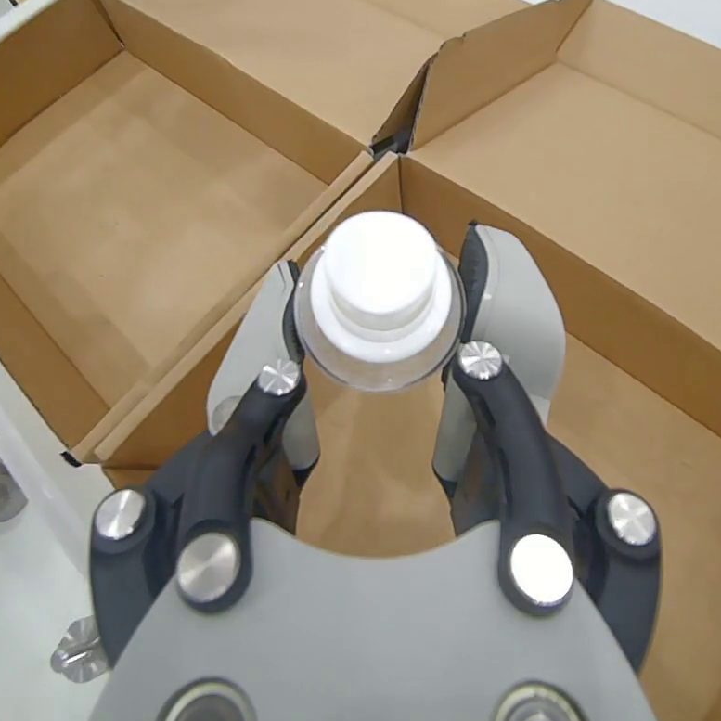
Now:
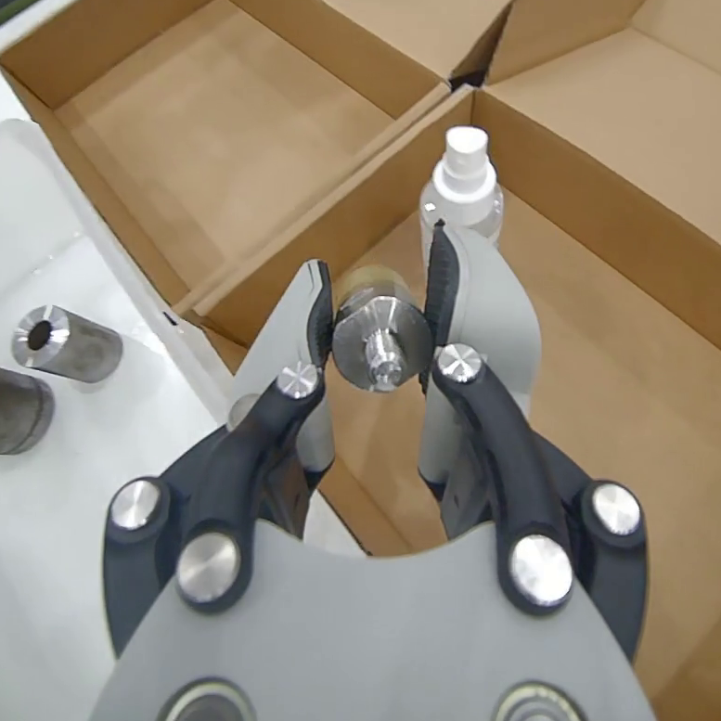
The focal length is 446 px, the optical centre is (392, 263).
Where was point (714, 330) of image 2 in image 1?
[676, 393]
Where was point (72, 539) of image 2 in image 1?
[1, 702]
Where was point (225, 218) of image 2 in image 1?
[140, 311]
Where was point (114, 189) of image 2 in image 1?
[12, 286]
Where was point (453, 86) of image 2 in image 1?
[376, 154]
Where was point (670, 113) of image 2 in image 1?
[608, 160]
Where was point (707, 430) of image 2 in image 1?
[678, 501]
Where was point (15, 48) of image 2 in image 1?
out of view
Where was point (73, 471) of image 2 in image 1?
out of view
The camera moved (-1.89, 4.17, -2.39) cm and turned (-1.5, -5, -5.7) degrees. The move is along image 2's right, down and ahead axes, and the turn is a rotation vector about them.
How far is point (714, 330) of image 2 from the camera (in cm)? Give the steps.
Match in image 1: (676, 393)
Lens distortion: too large to triangulate
Depth ≈ 24.4 cm
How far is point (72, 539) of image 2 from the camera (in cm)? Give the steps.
Match in image 1: (1, 702)
Lens distortion: too large to triangulate
Depth ≈ 25.5 cm
